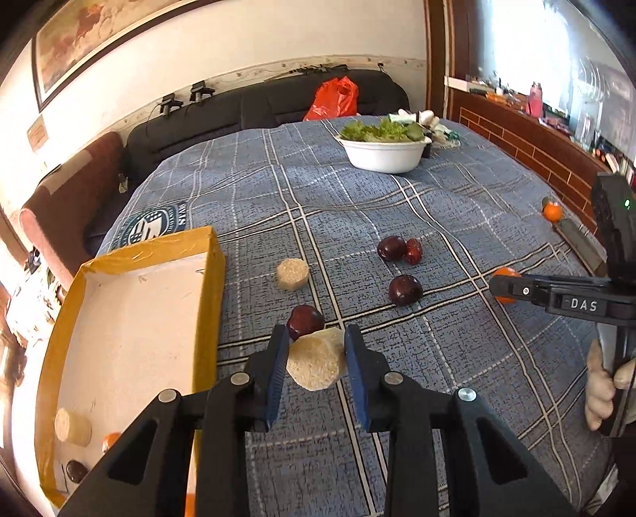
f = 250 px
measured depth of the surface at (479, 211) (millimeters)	265
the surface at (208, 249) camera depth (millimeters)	216
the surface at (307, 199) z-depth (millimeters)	326
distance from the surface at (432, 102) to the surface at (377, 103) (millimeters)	438
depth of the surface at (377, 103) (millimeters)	1232
